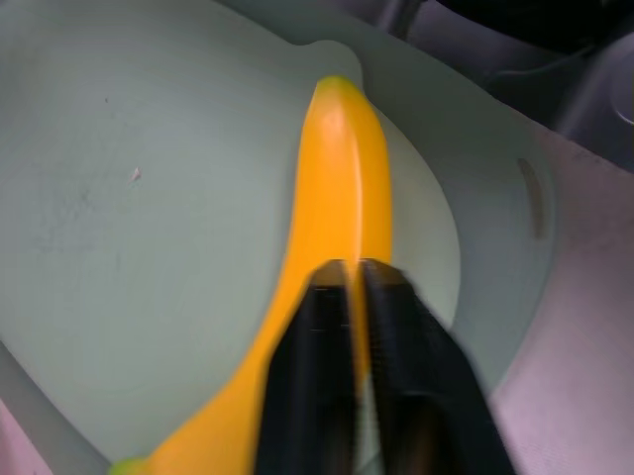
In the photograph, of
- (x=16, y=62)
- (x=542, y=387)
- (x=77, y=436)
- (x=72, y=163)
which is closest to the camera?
(x=542, y=387)

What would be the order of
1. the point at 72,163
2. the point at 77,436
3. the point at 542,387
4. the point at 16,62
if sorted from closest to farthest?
the point at 542,387 → the point at 77,436 → the point at 72,163 → the point at 16,62

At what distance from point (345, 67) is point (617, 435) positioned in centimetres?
14.3

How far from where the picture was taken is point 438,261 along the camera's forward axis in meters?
0.122

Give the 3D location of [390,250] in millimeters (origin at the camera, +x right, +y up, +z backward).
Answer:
(23, -3, -123)

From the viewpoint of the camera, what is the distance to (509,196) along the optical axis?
0.123 meters

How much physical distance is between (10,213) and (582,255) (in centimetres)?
22.9

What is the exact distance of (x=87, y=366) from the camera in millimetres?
148

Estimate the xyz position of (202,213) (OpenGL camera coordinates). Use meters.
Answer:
(-0.044, 0.010, -0.149)

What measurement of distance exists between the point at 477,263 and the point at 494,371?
1.28 inches

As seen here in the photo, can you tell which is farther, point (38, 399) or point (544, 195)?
point (38, 399)

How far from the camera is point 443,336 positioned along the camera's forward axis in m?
0.070

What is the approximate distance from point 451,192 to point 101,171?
0.142 m

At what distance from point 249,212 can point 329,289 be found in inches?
2.78

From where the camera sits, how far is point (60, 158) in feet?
0.571

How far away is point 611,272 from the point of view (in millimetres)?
116

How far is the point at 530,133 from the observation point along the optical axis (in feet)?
0.413

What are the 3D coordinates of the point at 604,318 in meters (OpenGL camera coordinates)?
(0.085, -0.023, -0.114)

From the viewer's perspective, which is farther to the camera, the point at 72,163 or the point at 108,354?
the point at 72,163

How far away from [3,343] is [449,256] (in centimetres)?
18.2

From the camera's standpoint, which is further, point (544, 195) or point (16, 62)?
point (16, 62)

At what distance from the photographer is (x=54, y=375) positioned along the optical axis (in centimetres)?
15.1

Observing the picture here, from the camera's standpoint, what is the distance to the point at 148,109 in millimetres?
167
